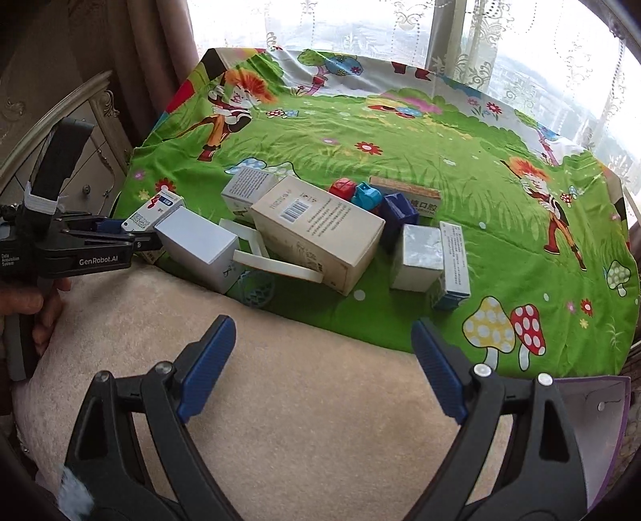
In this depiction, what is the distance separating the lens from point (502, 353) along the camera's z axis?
0.552 feet

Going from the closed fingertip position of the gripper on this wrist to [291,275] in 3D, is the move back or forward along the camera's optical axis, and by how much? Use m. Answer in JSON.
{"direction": "forward", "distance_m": 0.027}

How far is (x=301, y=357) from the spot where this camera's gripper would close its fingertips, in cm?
2.7

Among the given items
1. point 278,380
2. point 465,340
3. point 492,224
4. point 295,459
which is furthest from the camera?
point 492,224

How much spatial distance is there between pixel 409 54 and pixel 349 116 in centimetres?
32.7

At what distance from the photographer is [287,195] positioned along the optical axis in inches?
7.79

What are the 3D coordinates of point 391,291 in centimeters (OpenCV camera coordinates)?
(5.8, 3.6, 20.7)

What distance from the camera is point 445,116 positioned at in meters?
0.436

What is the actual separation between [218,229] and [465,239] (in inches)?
9.72

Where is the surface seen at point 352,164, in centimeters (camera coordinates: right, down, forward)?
(3.6, -11.0, 30.5)

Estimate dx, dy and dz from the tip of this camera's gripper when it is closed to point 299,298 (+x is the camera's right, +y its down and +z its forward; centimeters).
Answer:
(-2.2, 0.4, 7.2)

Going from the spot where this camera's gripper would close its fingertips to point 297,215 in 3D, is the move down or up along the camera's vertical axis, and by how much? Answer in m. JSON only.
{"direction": "up", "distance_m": 0.062}

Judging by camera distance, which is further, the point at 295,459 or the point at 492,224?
the point at 492,224

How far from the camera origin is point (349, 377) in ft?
0.395

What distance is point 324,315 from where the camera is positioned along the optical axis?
7.63 inches

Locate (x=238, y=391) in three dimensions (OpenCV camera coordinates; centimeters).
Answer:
(-4.2, 6.9, 10.0)

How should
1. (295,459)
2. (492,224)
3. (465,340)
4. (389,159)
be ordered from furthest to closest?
(389,159) > (492,224) > (465,340) > (295,459)

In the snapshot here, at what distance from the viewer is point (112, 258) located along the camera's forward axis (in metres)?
0.126

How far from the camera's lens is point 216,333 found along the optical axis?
0.094m

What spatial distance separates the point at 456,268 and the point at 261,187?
7.28 inches

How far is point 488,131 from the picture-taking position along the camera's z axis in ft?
1.361

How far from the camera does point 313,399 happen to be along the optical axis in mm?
104

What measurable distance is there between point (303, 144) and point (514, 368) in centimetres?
37.7

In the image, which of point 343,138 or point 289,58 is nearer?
point 343,138

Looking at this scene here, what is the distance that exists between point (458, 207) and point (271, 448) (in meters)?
0.299

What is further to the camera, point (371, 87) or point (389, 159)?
point (371, 87)

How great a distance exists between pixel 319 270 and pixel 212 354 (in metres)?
0.119
